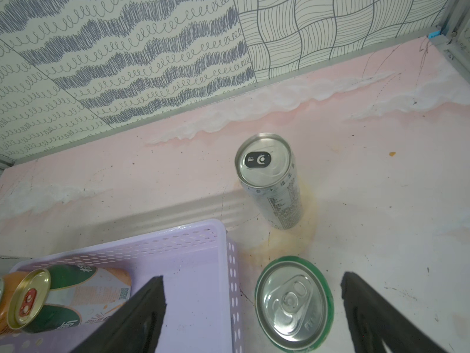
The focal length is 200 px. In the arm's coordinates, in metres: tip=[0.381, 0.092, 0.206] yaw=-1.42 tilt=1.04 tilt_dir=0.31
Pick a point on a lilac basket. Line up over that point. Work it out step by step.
Lilac basket: at (190, 253)
Spot straight below the gripper: (278, 292)
Gap right in the picture ≈ -0.150 m
Gap up in the picture ≈ 0.055 m
Picture right, in the arm's axes = (cos(yaw), sin(yaw)) = (cos(-1.42), sin(-1.42)) = (0.150, -0.989)
Picture up, in the arm's axes = (-sin(yaw), cos(yaw)) = (0.989, 0.150)
Move = gap right × picture right + gap up × picture up = -0.150 × (0.150, -0.989) + 0.055 × (0.989, 0.150) = (0.032, 0.157) m
Target = tip + move = (0.381, 0.092) + (0.032, 0.157) = (0.413, 0.249) m
Distance to move = √(0.032² + 0.157²) = 0.160 m
Lined up before the move (within 0.02 m)? 0.160 ≥ 0.02, so no
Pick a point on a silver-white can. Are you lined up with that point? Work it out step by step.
Silver-white can: at (265, 161)
Spot straight below the gripper: (278, 292)
Gap right in the picture ≈ 0.000 m
Gap up in the picture ≈ 0.096 m
Picture right, in the arm's axes = (cos(yaw), sin(yaw)) = (cos(-1.42), sin(-1.42)) = (0.150, -0.989)
Picture up, in the arm's axes = (-sin(yaw), cos(yaw)) = (0.989, 0.150)
Move = gap right × picture right + gap up × picture up = 0.000 × (0.150, -0.989) + 0.096 × (0.989, 0.150) = (0.095, 0.014) m
Target = tip + move = (0.381, 0.092) + (0.095, 0.014) = (0.476, 0.106) m
Distance to move = √(0.095² + 0.014²) = 0.096 m
Lined up (within 0.02 m)? 0.096 ≥ 0.02, so no
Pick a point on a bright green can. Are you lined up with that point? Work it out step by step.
Bright green can: at (65, 296)
Spot straight below the gripper: (278, 292)
Gap right in the picture ≈ -0.243 m
Gap up in the picture ≈ -0.002 m
Picture right, in the arm's axes = (cos(yaw), sin(yaw)) = (cos(-1.42), sin(-1.42)) = (0.150, -0.989)
Picture up, in the arm's axes = (-sin(yaw), cos(yaw)) = (0.989, 0.150)
Move = gap right × picture right + gap up × picture up = -0.243 × (0.150, -0.989) + (-0.002) × (0.989, 0.150) = (-0.038, 0.240) m
Target = tip + move = (0.381, 0.092) + (-0.038, 0.240) = (0.343, 0.332) m
Distance to move = √((-0.038)² + 0.240²) = 0.243 m
Lined up (within 0.02 m)? 0.243 ≥ 0.02, so no
